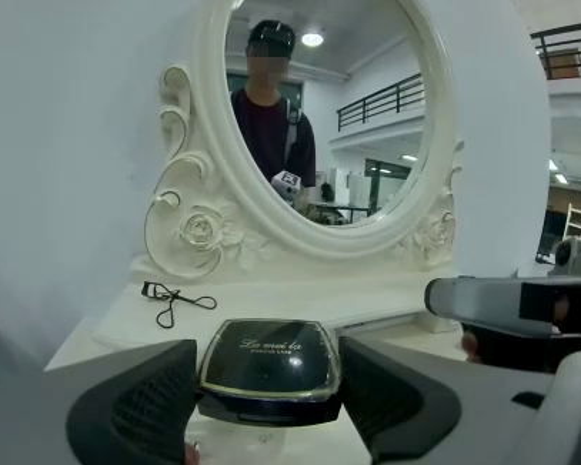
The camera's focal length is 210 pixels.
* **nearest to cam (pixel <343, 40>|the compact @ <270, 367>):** The compact @ <270, 367>.
